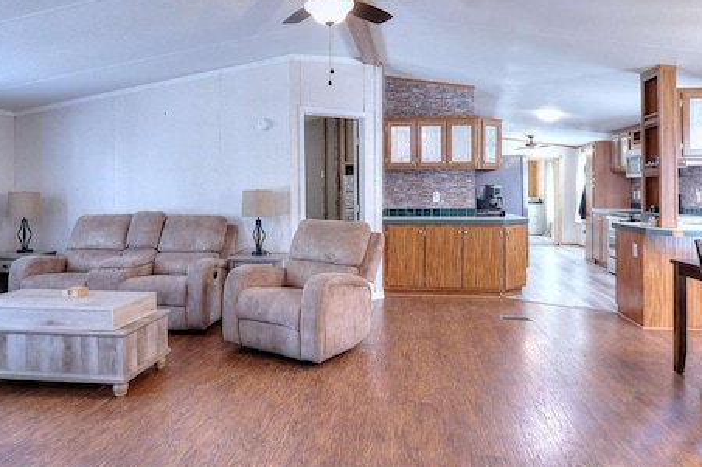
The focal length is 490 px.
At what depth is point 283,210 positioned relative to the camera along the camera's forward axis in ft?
16.0

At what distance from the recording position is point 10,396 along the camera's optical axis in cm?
296

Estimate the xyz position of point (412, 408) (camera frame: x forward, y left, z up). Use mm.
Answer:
(2803, -336, -961)

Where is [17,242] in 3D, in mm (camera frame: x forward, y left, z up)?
(5796, 3990, -103)

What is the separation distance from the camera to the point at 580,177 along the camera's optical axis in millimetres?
10303

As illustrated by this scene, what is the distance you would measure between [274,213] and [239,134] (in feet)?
3.61

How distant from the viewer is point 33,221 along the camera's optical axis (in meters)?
5.84

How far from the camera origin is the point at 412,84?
607 centimetres

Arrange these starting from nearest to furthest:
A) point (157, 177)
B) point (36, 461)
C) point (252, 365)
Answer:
point (36, 461), point (252, 365), point (157, 177)

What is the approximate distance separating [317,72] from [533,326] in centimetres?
333

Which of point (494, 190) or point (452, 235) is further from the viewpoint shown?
point (494, 190)

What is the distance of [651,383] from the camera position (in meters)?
3.19

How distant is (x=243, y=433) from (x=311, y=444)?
1.20 ft

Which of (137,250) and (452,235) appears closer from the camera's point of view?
(137,250)

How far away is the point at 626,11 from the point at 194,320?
157 inches

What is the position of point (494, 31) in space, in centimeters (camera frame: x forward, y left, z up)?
(400, -119, 168)

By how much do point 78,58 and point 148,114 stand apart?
4.37 ft

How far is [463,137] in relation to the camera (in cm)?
587

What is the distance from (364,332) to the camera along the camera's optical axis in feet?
12.6

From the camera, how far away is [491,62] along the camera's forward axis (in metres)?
4.92

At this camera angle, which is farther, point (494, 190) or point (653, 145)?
point (494, 190)

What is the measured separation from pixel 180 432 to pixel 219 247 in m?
2.50

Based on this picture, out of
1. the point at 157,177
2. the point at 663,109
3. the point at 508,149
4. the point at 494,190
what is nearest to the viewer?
the point at 663,109
